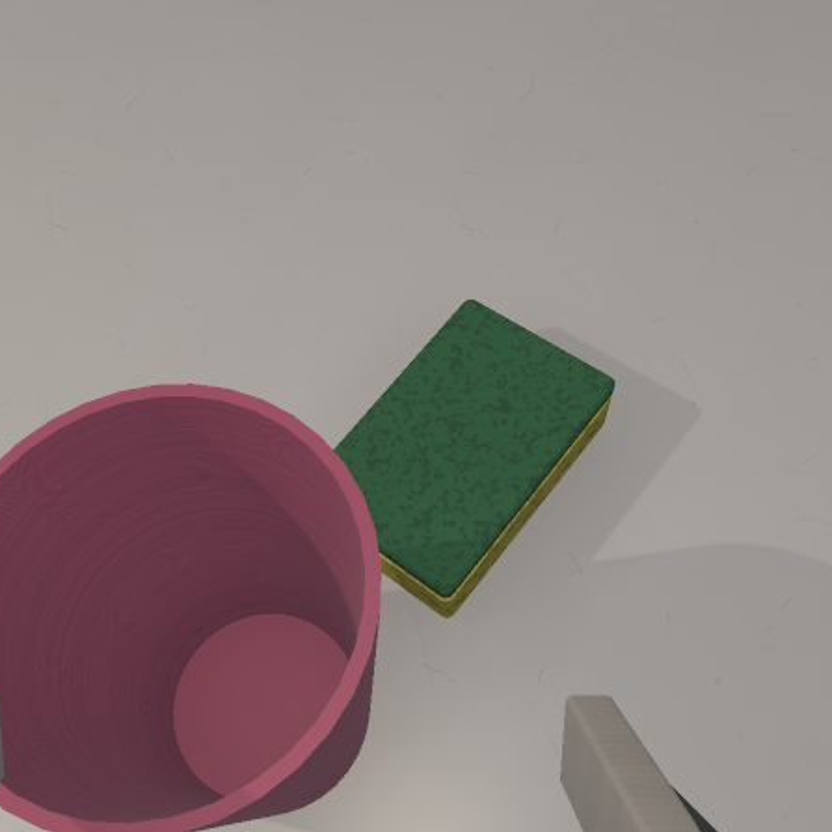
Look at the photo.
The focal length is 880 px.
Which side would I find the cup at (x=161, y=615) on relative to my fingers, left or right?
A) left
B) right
A)
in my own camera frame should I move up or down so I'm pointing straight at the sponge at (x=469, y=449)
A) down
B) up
B)
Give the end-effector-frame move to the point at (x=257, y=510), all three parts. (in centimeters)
Left 1.1 cm; up 2.0 cm; forward 7.9 cm
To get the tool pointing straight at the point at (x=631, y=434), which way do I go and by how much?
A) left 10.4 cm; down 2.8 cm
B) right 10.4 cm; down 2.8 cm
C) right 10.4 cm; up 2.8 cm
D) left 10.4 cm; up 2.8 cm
C)
